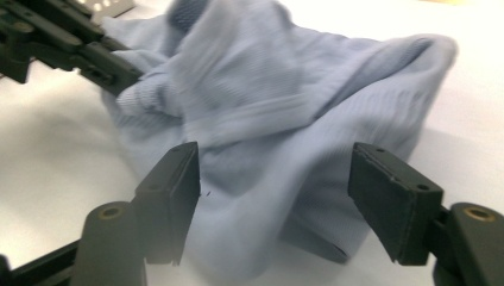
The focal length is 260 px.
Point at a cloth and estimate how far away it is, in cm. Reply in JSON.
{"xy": [266, 88], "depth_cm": 14.4}
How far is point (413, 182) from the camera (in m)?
0.07
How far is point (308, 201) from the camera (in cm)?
12.8
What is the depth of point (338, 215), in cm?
12.8
